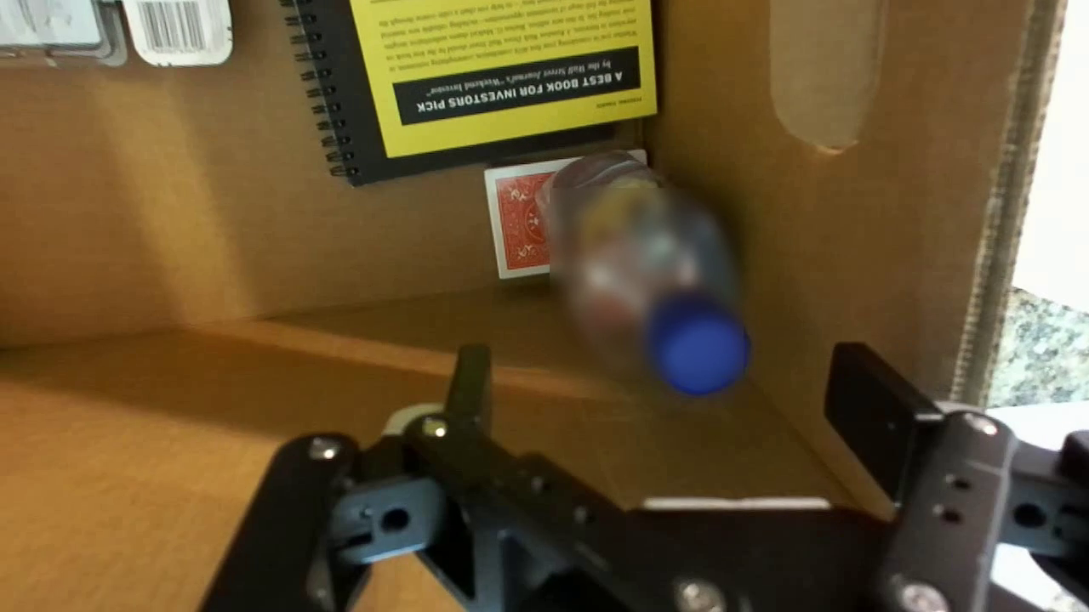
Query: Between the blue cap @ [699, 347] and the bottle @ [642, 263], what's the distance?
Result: 0.048 m
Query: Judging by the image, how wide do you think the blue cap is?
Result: 0.032 m
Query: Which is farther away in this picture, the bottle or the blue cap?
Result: the bottle
